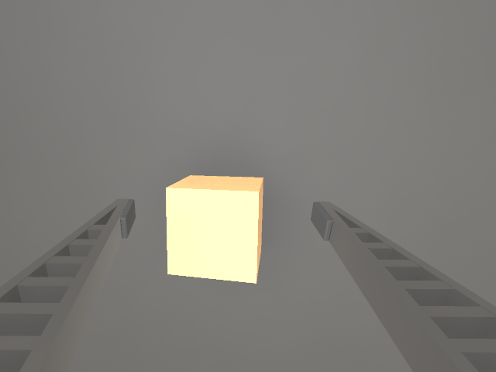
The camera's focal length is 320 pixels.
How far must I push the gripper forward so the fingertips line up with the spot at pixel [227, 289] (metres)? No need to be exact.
0.05 metres.
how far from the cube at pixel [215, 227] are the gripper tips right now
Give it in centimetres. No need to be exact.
I'd put it at 3 centimetres.
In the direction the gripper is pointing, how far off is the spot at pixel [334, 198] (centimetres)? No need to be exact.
That'd be 5 centimetres.
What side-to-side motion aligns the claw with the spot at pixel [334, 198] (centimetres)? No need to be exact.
That's 7 centimetres right.
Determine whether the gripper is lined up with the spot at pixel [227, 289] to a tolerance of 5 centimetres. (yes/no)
No
